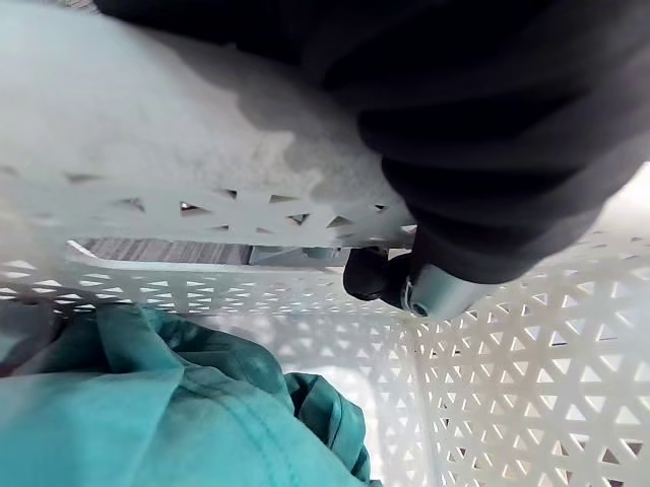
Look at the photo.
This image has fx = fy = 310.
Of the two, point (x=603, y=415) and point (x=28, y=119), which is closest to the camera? point (x=28, y=119)
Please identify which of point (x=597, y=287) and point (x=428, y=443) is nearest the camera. point (x=597, y=287)
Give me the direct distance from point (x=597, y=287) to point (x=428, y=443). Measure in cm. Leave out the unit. 16.9
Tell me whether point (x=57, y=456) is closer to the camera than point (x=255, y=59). Nope.
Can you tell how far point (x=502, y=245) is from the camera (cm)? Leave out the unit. 6.0
